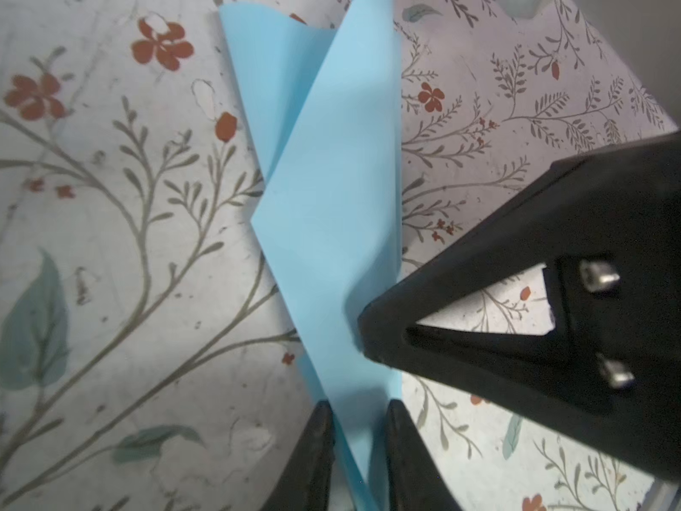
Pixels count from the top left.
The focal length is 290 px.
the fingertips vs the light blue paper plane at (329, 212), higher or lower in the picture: lower
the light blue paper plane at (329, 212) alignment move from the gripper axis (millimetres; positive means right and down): [-10, -54]
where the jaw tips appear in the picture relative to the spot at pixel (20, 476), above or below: above
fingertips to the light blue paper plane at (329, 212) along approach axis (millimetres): 36
